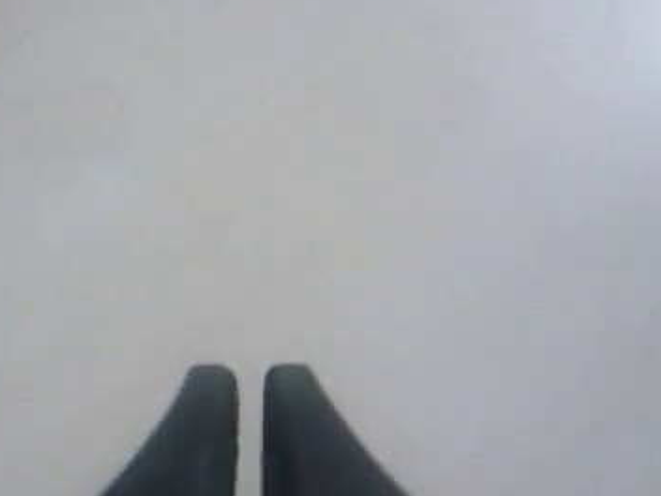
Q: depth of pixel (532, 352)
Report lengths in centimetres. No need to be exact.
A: It's 42cm away.
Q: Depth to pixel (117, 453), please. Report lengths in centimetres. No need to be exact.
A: About 35cm.
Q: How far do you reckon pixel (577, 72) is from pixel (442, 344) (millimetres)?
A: Estimated: 175mm.
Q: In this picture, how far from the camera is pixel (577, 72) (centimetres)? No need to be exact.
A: That's 49cm.
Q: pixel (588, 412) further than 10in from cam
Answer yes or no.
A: Yes.
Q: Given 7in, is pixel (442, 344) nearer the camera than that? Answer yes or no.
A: No.
